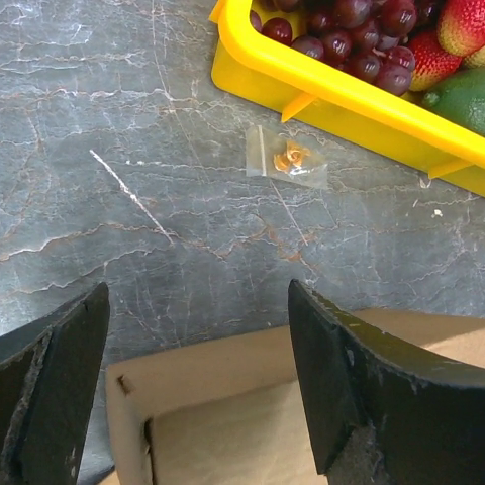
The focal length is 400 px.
How far is the fingertip position from the box at (209,413)?
a: 0.081 m b: 0.043 m
Answer:
b: 0.043 m
